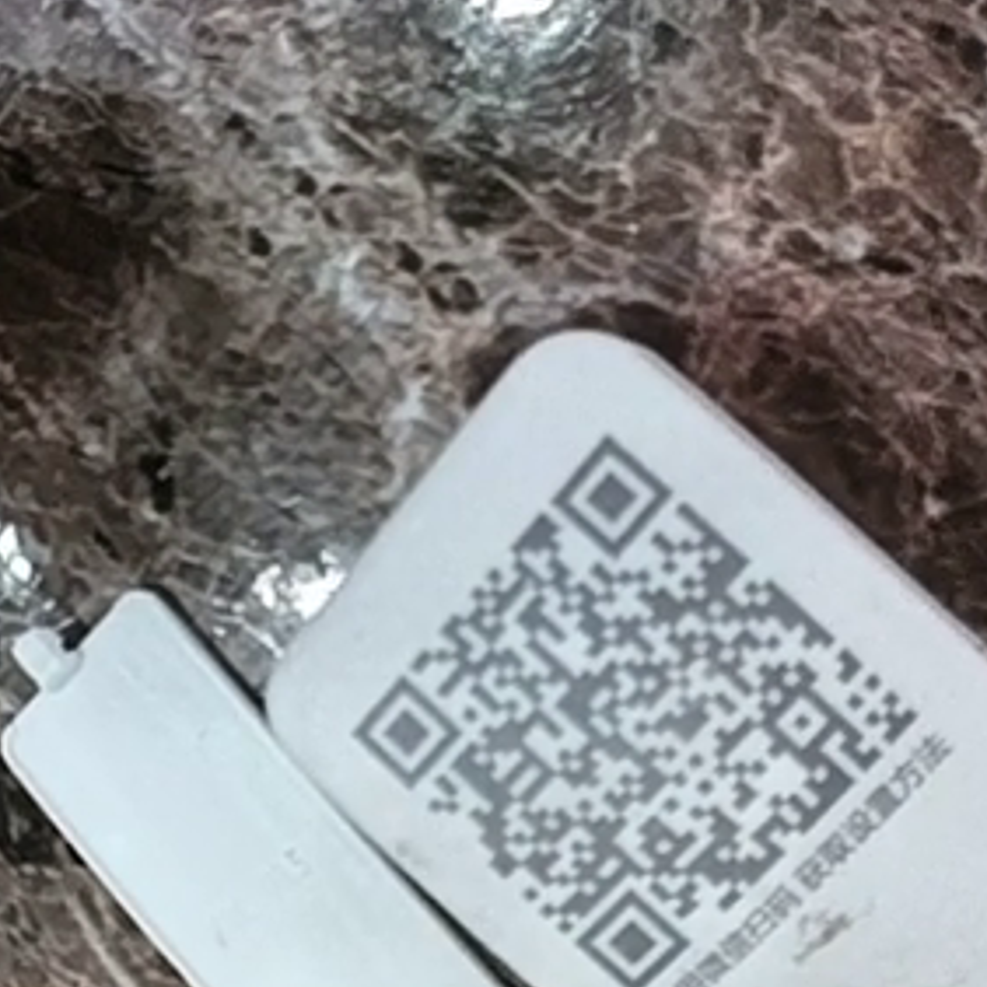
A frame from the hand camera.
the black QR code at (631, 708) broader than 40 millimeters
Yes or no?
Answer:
no
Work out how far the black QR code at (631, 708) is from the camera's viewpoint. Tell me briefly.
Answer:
70 millimeters.
